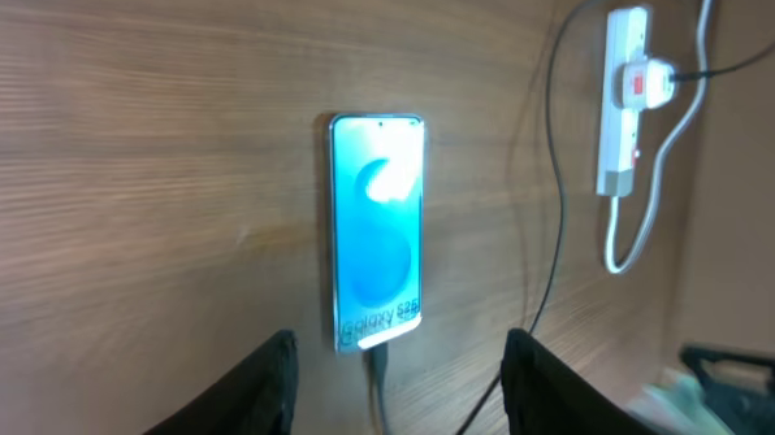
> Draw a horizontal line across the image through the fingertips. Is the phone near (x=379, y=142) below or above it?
Above
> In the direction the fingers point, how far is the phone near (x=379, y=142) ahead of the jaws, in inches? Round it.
Around 7 inches
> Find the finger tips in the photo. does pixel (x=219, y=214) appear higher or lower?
Higher
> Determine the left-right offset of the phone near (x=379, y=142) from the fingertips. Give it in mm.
15 millimeters to the left
